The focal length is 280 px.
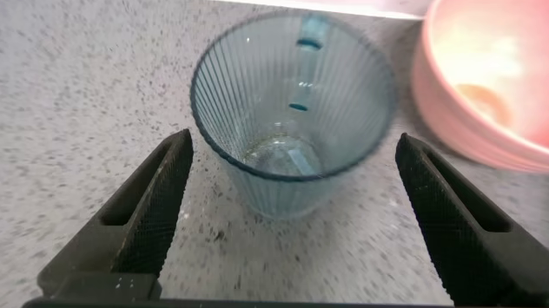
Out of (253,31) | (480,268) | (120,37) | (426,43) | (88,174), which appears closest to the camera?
(480,268)

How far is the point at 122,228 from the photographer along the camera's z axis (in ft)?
0.238

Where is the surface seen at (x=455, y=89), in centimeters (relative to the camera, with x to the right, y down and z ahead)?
(10.2, -3.6, 15.9)

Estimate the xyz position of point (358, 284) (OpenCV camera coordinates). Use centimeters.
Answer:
(5.4, 8.4, 18.2)

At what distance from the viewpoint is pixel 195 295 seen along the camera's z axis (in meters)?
0.178

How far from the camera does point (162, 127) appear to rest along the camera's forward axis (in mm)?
230

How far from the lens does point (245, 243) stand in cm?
19.2

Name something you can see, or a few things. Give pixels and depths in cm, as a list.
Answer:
- pale-teal ribbed cup [287,127]: 20.0 cm

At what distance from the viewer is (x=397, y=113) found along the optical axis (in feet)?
0.776

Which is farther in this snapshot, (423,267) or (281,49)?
(423,267)

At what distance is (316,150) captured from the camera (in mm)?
197

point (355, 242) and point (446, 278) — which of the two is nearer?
point (446, 278)

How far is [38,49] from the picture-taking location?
0.874ft

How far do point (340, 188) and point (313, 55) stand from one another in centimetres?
10.2

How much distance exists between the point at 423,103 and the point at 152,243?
18.6cm

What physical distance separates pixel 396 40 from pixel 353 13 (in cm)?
5.3

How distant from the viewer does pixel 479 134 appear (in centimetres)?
16.2

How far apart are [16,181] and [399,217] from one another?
0.288 metres
